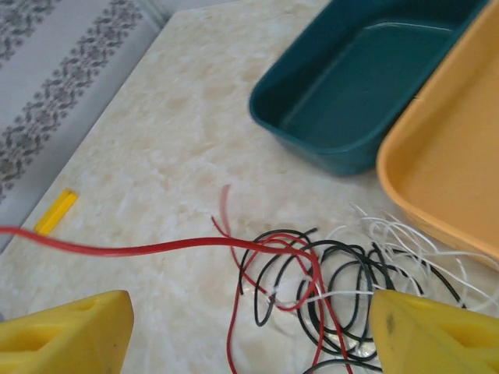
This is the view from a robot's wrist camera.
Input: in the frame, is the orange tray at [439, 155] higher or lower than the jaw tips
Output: higher
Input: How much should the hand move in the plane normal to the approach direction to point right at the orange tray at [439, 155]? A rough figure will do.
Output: right: 18 cm, down: 2 cm
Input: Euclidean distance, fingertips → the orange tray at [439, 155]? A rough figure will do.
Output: 27 cm
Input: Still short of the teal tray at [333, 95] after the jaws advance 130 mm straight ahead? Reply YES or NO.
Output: YES
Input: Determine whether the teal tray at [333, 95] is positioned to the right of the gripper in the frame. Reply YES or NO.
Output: YES
